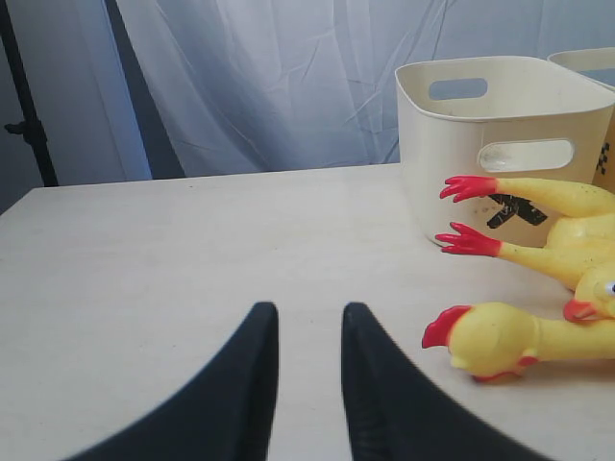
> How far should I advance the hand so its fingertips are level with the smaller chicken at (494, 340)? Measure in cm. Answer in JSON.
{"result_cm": 15.9}
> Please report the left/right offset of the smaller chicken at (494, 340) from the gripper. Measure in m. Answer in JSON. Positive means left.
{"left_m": -0.120}
